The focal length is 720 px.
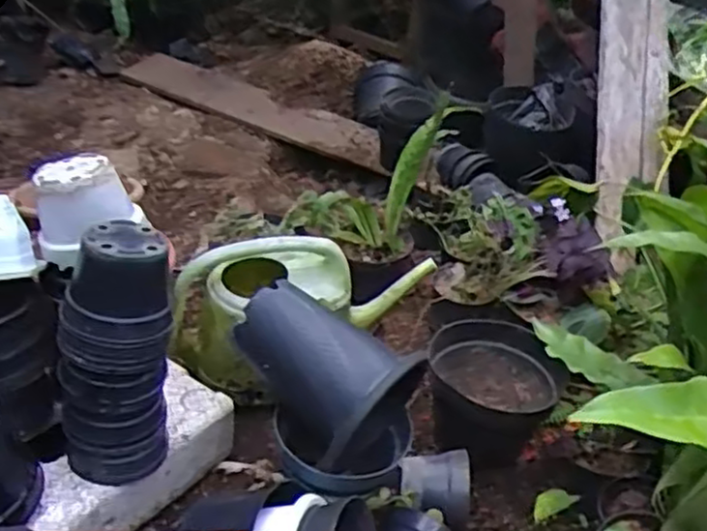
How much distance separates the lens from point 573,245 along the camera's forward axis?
4.598ft

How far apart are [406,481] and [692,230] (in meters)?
0.55

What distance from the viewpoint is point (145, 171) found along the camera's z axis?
80.83 inches

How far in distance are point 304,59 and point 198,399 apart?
159.2 centimetres

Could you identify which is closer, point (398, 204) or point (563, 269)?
point (563, 269)

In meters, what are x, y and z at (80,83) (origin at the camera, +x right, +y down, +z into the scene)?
(-0.893, -0.596, 2.375)

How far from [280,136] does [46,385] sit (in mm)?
1272

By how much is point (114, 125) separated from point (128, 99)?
0.308ft

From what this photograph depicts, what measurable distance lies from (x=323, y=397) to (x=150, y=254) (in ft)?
0.92

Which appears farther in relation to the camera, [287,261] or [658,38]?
[658,38]

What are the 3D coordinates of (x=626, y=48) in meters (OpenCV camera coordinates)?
(0.678, -0.539, 1.795)

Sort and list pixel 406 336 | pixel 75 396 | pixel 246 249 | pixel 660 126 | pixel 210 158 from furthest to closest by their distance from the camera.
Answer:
pixel 210 158 → pixel 660 126 → pixel 406 336 → pixel 246 249 → pixel 75 396

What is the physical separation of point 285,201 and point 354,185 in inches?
8.14

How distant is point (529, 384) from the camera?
1269 mm

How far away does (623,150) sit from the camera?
68.84 inches

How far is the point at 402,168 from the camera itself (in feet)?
5.06

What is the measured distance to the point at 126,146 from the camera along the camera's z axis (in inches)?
85.71

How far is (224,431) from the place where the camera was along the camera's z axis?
111.7cm

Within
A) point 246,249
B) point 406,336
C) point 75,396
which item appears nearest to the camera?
point 75,396

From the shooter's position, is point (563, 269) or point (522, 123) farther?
point (522, 123)

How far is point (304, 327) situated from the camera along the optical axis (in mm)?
979

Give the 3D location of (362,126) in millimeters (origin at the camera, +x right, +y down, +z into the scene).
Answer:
(27, -423, 2197)

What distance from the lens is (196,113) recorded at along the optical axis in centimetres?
227.1
